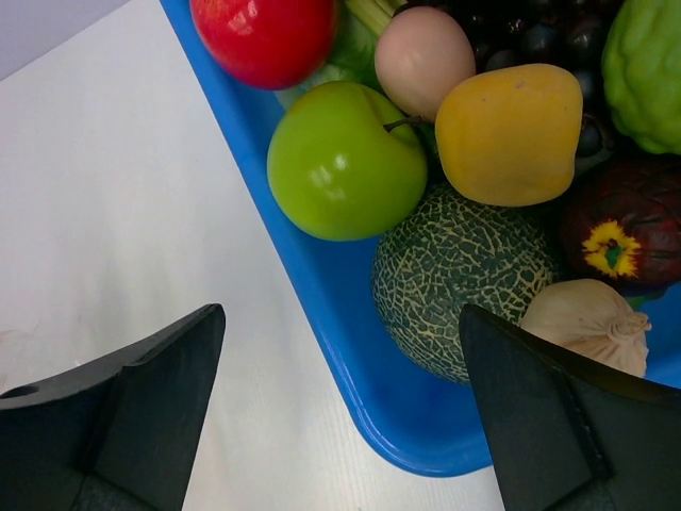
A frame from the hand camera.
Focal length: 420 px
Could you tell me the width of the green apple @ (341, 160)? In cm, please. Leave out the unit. 7.2
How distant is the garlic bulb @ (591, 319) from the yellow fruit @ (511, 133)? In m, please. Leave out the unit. 0.079
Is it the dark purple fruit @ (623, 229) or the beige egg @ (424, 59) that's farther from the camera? beige egg
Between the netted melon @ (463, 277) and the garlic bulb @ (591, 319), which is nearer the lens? garlic bulb
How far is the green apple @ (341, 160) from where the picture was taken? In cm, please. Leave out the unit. 18.8
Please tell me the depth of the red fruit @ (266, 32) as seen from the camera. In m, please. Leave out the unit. 0.206
